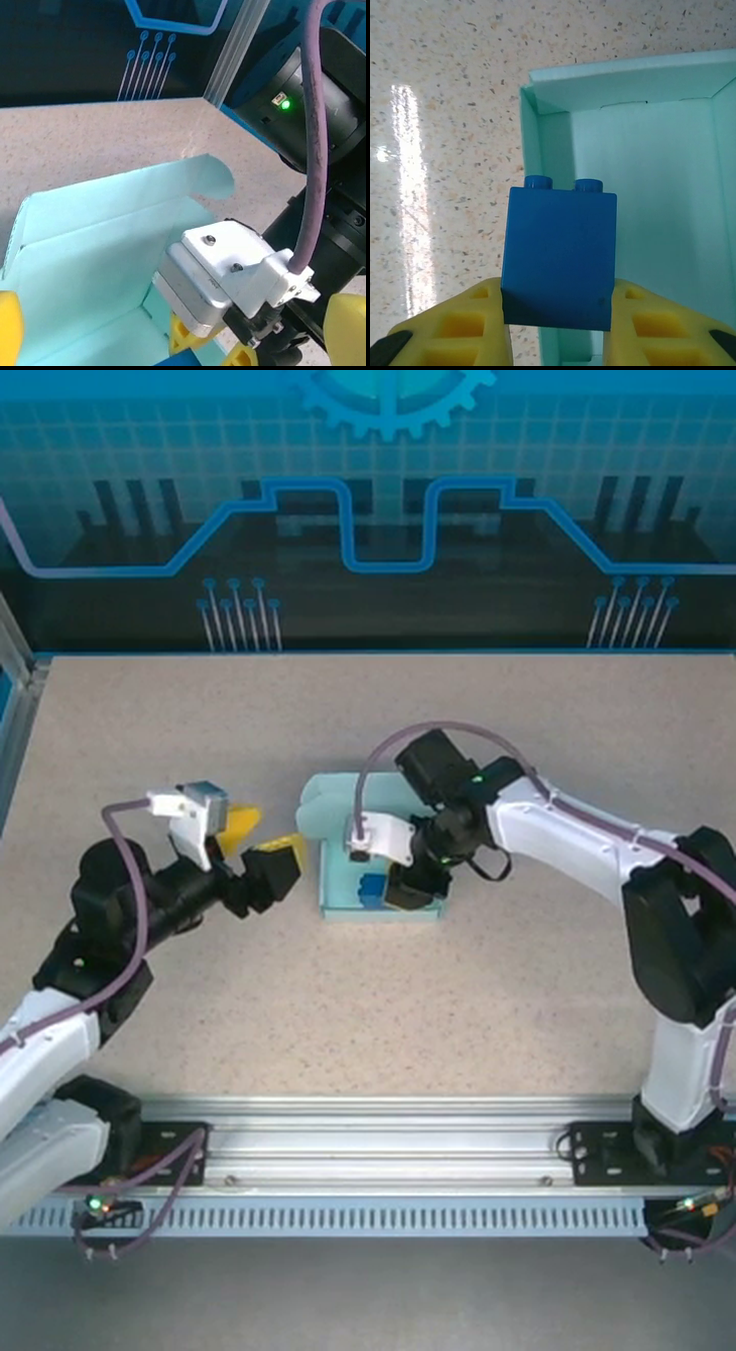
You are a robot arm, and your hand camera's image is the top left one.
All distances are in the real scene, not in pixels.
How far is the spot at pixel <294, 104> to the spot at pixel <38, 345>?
about 25.5 centimeters
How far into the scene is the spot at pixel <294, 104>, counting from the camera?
about 20.3 centimeters
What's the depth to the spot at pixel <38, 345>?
about 30.0 centimeters
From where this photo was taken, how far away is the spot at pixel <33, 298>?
about 25.2 centimeters
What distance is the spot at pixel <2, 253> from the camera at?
about 38.0 centimeters
